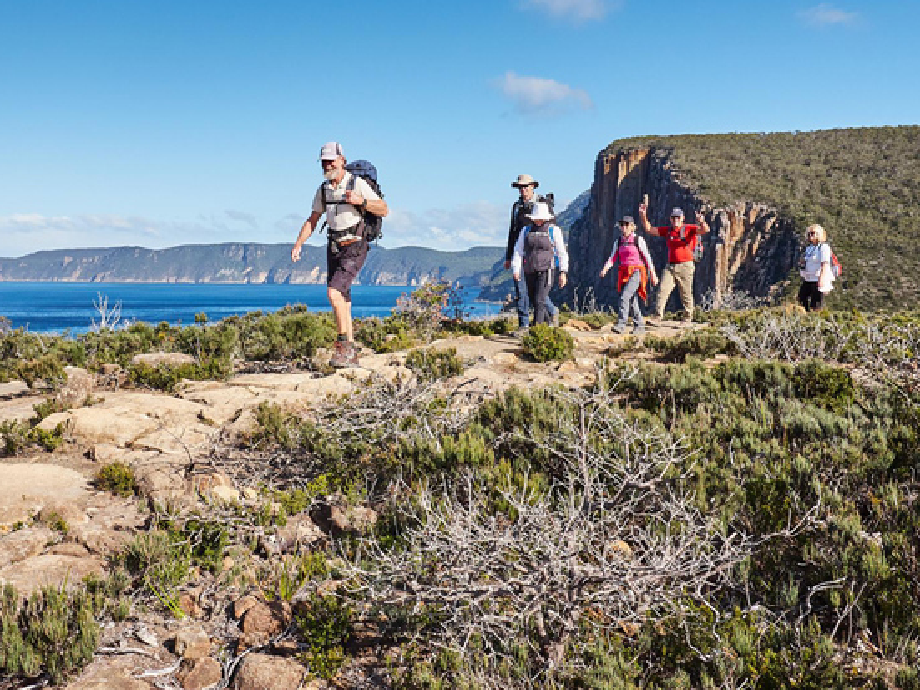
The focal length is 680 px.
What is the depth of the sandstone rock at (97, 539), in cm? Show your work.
Edge pixels: (68, 531), (123, 546)
Actual span ≈ 36.1 cm
Span in pixels = √((123 − 68)² + (546 − 531)²) = 57 px
Distance from the camera = focal length × actual span / span in pixels = 680 × 36.1 / 57 = 430.7 cm
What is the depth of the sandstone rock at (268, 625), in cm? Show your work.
Edge pixels: (240, 622), (289, 622)
Actual span ≈ 25.7 cm
Span in pixels = 289 − 240 = 49 px
Distance from the camera = focal length × actual span / span in pixels = 680 × 25.7 / 49 = 356.7 cm
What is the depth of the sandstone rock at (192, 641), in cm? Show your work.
Edge pixels: (172, 643), (212, 643)
Actual span ≈ 19.8 cm
Span in pixels = 212 − 172 = 40 px
Distance from the camera = focal length × actual span / span in pixels = 680 × 19.8 / 40 = 336.6 cm
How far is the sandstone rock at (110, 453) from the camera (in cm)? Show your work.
Edge pixels: (85, 455), (128, 451)
Actual span ≈ 37.1 cm
Span in pixels = √((128 − 85)² + (455 − 451)²) = 43 px
Distance from the camera = focal length × actual span / span in pixels = 680 × 37.1 / 43 = 586.7 cm
